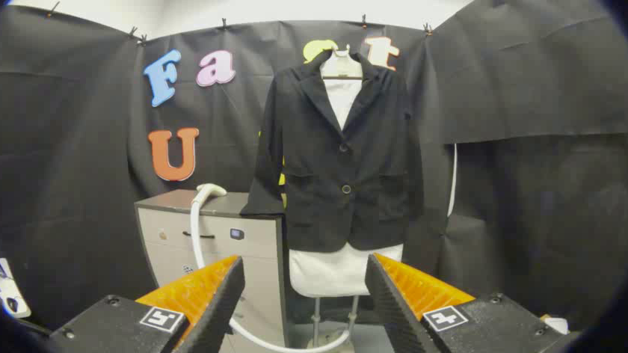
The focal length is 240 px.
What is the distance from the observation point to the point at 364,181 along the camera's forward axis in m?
0.631

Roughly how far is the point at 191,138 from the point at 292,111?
666 millimetres

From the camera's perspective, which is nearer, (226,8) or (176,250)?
(176,250)

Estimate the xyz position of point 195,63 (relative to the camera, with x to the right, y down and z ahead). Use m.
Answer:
(-0.598, -0.649, 0.978)

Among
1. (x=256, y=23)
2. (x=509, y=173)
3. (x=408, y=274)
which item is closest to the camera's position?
(x=408, y=274)

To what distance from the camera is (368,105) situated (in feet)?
2.083

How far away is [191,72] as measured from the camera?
0.984 m

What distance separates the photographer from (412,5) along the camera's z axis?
1033 mm

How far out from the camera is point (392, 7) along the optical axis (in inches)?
40.96

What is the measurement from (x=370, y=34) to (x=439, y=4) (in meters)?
0.693

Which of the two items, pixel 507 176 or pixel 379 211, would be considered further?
pixel 507 176

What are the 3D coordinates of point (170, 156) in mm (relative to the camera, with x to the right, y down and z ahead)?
(-710, -104, 1036)

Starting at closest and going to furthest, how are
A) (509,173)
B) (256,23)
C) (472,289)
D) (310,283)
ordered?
(310,283), (509,173), (472,289), (256,23)

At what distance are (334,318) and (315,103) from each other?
1082 mm

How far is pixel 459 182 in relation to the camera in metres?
1.093

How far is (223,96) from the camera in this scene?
1026 millimetres

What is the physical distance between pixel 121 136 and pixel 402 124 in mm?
1273

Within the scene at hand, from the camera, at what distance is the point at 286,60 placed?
1.027 m

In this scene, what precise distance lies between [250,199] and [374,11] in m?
1.340

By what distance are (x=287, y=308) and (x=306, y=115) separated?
72.8 centimetres

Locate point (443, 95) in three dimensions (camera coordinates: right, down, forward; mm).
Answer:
(651, -453, 1009)

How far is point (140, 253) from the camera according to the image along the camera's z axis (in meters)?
0.977

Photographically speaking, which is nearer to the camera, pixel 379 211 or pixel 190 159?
pixel 379 211
